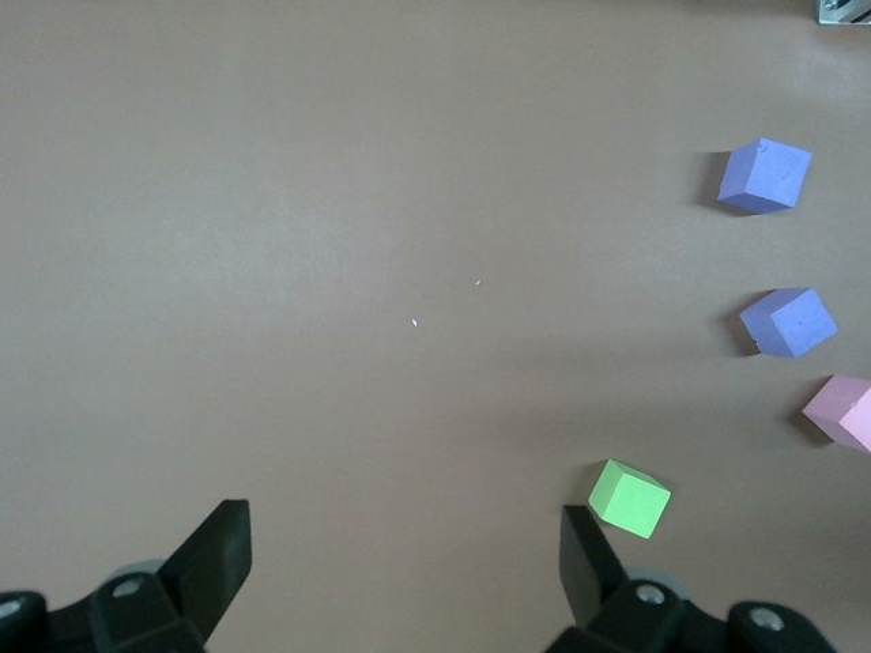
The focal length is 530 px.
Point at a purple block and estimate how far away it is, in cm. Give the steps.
Position in the image: (766, 170)
Edges: (752, 212), (775, 142)
Apparent span = √((775 - 752)² + (212 - 142)²) = 74 px
True span ≈ 8.0 cm
Depth = focal length × true span / apparent span = 530 × 8.0 / 74 = 57.3 cm
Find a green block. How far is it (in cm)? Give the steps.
Position in the image: (628, 497)
Edges: (615, 526), (642, 472)
Apparent span = √((642 - 615)² + (526 - 472)²) = 60 px
True span ≈ 6.8 cm
Depth = focal length × true span / apparent span = 530 × 6.8 / 60 = 60.1 cm
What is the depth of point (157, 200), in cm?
62.4
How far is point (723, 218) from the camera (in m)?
0.638
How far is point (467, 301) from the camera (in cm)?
63.9
